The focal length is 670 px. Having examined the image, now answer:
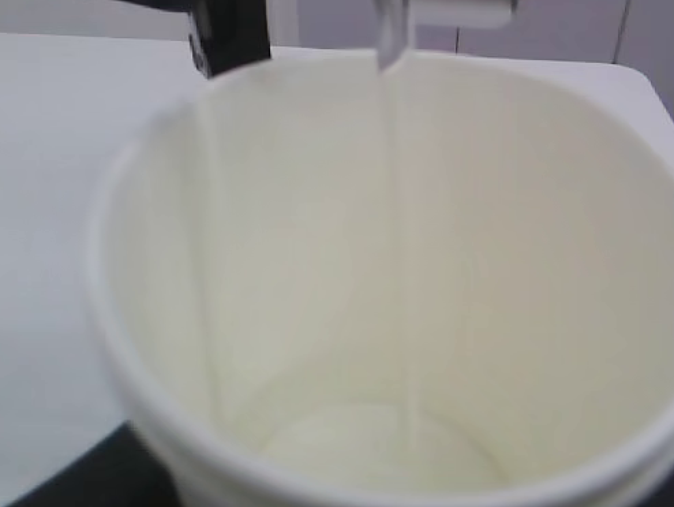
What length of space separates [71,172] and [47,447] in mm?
231

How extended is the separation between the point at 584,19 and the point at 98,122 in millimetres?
1586

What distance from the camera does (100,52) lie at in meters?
0.650

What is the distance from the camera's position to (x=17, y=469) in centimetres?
26.9

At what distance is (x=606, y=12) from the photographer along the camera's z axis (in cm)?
175.4

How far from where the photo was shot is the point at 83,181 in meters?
0.447

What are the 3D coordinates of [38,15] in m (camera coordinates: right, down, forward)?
(-0.296, -0.237, 0.682)

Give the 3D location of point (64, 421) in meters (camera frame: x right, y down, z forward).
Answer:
(-0.112, 0.069, 0.287)

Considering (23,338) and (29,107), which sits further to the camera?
(29,107)

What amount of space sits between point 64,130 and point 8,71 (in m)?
0.150

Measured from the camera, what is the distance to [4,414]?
290mm

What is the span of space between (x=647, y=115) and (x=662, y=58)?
155.0 cm

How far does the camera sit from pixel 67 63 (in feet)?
2.048

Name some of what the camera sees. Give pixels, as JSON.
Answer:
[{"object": "cup", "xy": [408, 494]}]

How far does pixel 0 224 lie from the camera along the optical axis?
407 mm

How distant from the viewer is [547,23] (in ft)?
5.764

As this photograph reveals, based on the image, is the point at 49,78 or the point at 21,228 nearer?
the point at 21,228
